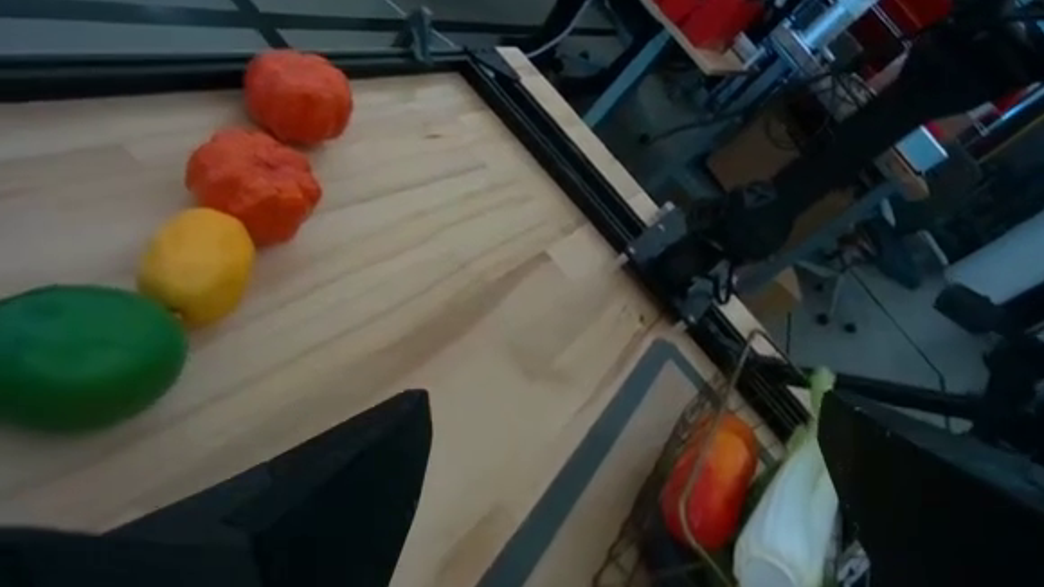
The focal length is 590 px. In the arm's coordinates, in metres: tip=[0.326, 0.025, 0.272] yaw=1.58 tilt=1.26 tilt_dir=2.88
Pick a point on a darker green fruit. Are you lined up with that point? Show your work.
Darker green fruit: at (94, 343)
Spot straight below the gripper: below the picture
Offset right in the picture: about -0.113 m
Offset up in the picture: about 0.110 m
Picture right, in the arm's axes = (cos(yaw), sin(yaw)) = (cos(1.58), sin(1.58)) = (-0.009, 1.000)
Picture up, in the arm's axes = (-sin(yaw), cos(yaw)) = (-1.000, -0.009)
Move = offset right * picture right + offset up * picture up = -0.113 * (-0.009, 1.000) + 0.110 * (-1.000, -0.009) = (-0.109, -0.114) m
Target = tip + move = (0.326, 0.025) + (-0.109, -0.114) = (0.217, -0.089) m
Distance to move = sqrt((-0.109)^2 + (-0.114)^2) = 0.158 m
Lined up (within 0.02 m)? 0.158 >= 0.02, so no
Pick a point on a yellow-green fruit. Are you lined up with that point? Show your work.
Yellow-green fruit: at (198, 260)
Spot straight below the gripper: below the picture
Offset right in the picture: about -0.102 m
Offset up in the picture: about 0.188 m
Picture right, in the arm's axes = (cos(yaw), sin(yaw)) = (cos(1.58), sin(1.58)) = (-0.009, 1.000)
Picture up, in the arm's axes = (-sin(yaw), cos(yaw)) = (-1.000, -0.009)
Move = offset right * picture right + offset up * picture up = -0.102 * (-0.009, 1.000) + 0.188 * (-1.000, -0.009) = (-0.187, -0.104) m
Target = tip + move = (0.326, 0.025) + (-0.187, -0.104) = (0.139, -0.079) m
Distance to move = sqrt((-0.187)^2 + (-0.104)^2) = 0.214 m
Lined up (within 0.02 m)? 0.214 >= 0.02, so no
